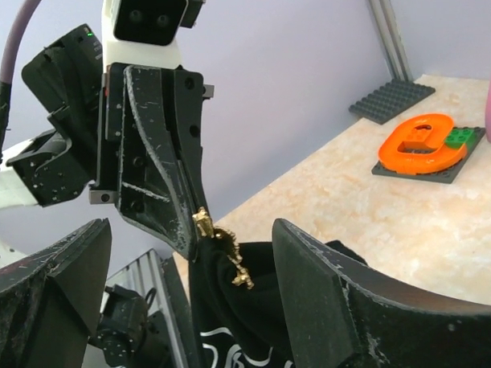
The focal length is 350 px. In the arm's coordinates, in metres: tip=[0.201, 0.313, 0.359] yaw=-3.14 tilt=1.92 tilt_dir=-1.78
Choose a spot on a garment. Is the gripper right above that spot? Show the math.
Garment: pixel (237, 313)
Spot straight below the gripper: (232, 287)
Error right in the picture ≈ -0.003 m
Error up in the picture ≈ -0.005 m
Picture right, in the arm's axes = (cos(yaw), sin(yaw)) = (cos(-3.14), sin(-3.14)) = (-1.000, -0.002)
Picture up, in the arm's axes = (-sin(yaw), cos(yaw)) = (0.002, -1.000)
Move = error right × picture right + error up × picture up = -0.003 × (-1.000, -0.002) + (-0.005) × (0.002, -1.000) = (0.003, 0.005) m
Goal = tip + move = (0.201, 0.313) + (0.003, 0.005) = (0.204, 0.318) m
Length of the move = √(0.003² + 0.005²) = 0.006 m
Lined up (within 0.02 m)? 0.006 < 0.02, so yes
